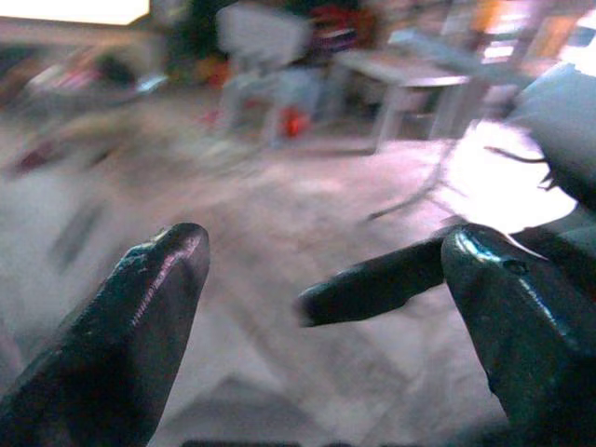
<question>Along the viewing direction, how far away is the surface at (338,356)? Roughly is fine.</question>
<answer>Roughly 1003 millimetres</answer>
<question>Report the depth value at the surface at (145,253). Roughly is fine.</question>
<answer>Roughly 78 millimetres</answer>
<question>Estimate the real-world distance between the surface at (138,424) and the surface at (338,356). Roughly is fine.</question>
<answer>Roughly 997 millimetres</answer>
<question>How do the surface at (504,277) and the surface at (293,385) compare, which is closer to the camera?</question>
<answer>The surface at (504,277)</answer>
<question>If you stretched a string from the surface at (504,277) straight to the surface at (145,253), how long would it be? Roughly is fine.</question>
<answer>Roughly 71 millimetres</answer>
